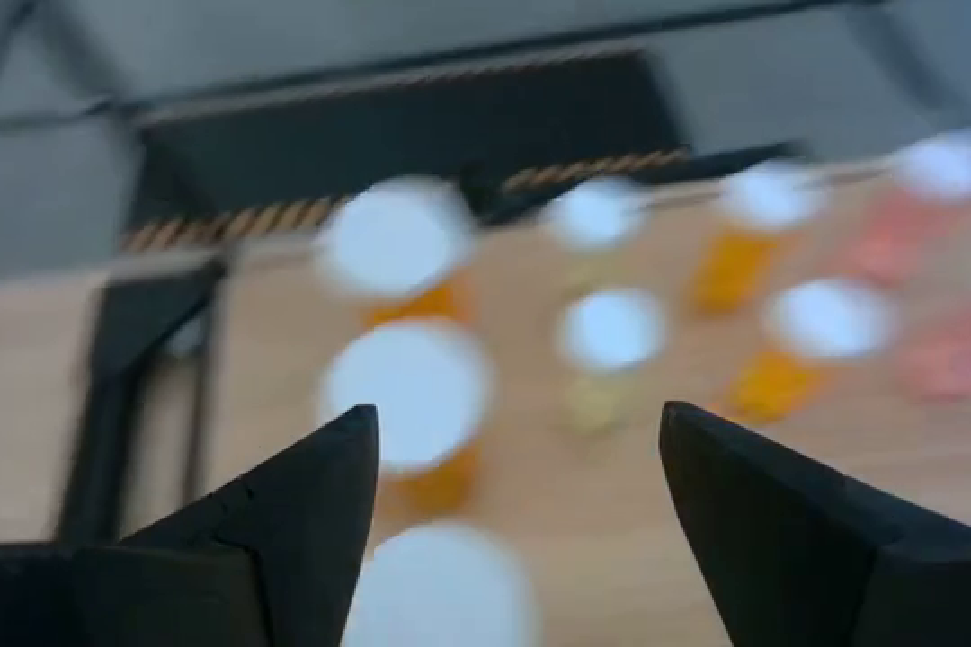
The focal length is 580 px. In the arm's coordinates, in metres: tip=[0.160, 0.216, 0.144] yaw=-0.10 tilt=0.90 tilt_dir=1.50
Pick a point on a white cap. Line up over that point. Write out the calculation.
White cap: pixel (410, 369)
Where the gripper would land: (509, 547)
Gap right in the picture ≈ -0.028 m
Gap up in the picture ≈ 0.035 m
Picture right, in the arm's axes = (cos(yaw), sin(yaw)) = (cos(-0.10), sin(-0.10)) = (0.995, -0.100)
Picture up, in the arm's axes = (-sin(yaw), cos(yaw)) = (0.100, 0.995)
Move = gap right × picture right + gap up × picture up = -0.028 × (0.995, -0.100) + 0.035 × (0.100, 0.995) = (-0.024, 0.038) m
New position = tip + move = (0.160, 0.216) + (-0.024, 0.038) = (0.136, 0.254) m
Length of the move = √((-0.024)² + 0.038²) = 0.045 m
Lined up before moving (within 0.02 m)? 0.045 ≥ 0.02, so no
